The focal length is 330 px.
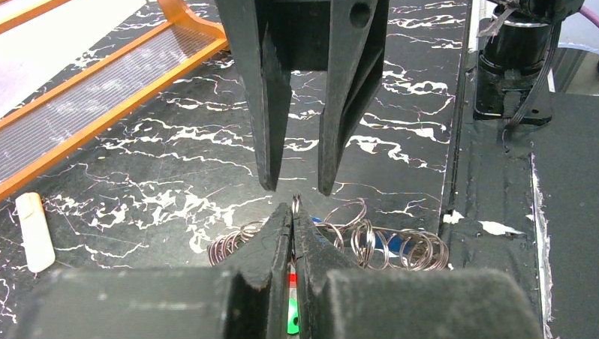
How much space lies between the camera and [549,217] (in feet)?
0.846

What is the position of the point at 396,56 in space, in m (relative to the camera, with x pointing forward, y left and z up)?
(0.440, -0.131, 0.153)

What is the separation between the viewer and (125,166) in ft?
1.307

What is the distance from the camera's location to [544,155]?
0.971ft

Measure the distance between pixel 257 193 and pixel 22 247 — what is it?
0.265 meters

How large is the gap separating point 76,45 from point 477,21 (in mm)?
746

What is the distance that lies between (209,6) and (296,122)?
45.5 cm

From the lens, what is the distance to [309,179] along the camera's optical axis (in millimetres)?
332

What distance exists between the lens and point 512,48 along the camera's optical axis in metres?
0.346

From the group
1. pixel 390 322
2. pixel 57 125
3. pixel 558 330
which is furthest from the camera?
pixel 57 125

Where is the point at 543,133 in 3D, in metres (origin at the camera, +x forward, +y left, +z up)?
(0.312, -0.236, 0.035)

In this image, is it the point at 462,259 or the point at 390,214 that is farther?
the point at 390,214

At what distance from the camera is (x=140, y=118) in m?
0.461

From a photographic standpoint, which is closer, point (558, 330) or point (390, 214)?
point (558, 330)

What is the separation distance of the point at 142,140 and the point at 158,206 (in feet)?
0.416

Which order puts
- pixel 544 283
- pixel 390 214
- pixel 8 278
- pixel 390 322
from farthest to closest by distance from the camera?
pixel 8 278, pixel 390 214, pixel 544 283, pixel 390 322

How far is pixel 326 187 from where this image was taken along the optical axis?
15.7cm

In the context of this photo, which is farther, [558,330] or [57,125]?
[57,125]

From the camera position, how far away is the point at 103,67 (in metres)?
0.564

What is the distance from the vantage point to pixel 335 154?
14.9 cm

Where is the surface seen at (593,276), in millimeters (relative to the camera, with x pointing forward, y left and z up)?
(226, -206, -75)

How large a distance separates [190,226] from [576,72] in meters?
0.452

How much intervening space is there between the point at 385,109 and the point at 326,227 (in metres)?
0.168
